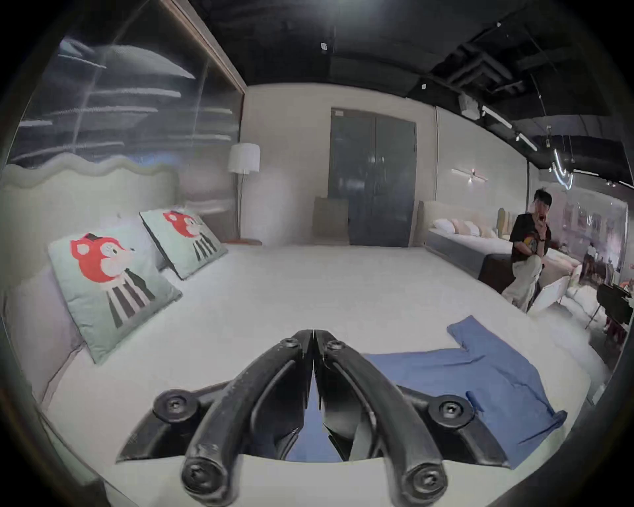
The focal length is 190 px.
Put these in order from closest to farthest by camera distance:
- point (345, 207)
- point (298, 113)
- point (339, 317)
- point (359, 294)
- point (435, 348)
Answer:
1. point (435, 348)
2. point (339, 317)
3. point (359, 294)
4. point (345, 207)
5. point (298, 113)

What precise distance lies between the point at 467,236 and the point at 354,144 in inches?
86.02

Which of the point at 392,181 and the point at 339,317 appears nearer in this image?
the point at 339,317

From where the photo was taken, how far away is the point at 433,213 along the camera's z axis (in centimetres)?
259.8

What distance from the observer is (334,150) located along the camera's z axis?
249.8 cm

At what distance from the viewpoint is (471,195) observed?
8.855 feet

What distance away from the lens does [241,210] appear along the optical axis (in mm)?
2670

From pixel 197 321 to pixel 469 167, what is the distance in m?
4.268

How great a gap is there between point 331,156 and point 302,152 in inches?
16.84

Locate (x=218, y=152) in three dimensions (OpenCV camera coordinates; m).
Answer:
(-1.182, -1.211, 1.839)

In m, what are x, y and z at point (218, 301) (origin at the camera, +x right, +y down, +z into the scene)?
(-0.342, 0.166, 0.575)

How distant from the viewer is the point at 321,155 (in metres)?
2.512

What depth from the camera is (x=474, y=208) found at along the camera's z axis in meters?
2.767

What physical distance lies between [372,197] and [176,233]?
263.1 centimetres

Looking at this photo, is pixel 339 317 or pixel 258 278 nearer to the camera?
pixel 339 317

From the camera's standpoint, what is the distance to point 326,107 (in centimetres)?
228.5

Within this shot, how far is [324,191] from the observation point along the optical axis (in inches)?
105.11

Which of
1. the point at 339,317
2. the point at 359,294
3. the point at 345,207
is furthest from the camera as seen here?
the point at 345,207

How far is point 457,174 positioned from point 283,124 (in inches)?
122.10

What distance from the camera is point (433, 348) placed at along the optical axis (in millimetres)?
390

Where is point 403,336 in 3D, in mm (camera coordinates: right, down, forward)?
(234, 227, 446)

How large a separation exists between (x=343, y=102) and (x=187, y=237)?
2.893 metres
